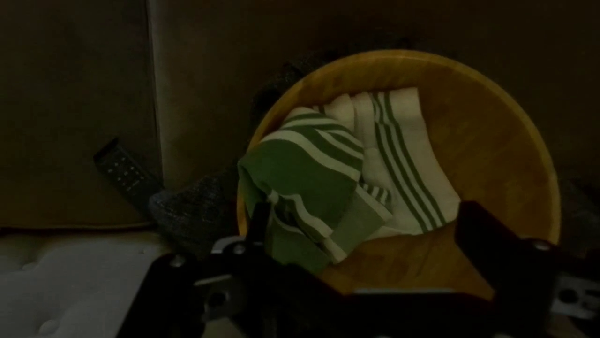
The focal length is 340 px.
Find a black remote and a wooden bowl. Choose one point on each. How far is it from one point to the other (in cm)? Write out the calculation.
Black remote: at (134, 181), depth ≈ 49.0 cm
Wooden bowl: at (490, 150), depth ≈ 34.3 cm
Gap across the image ≈ 42.8 cm
Depth gap = 49.0 − 34.3 = 14.7 cm
Distance = √(gap across the image² + depth gap²) = √(42.8² + 14.7²) = 45.3 cm
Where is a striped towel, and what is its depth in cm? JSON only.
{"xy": [301, 168], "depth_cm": 31.1}
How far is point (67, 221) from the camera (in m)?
0.514
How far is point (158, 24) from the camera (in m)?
0.456
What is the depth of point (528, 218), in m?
0.316
